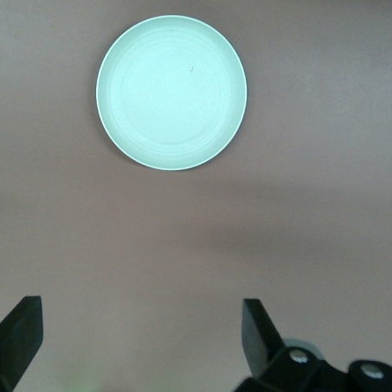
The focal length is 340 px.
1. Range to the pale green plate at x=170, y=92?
52.7cm
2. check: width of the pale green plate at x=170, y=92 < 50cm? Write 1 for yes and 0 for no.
1
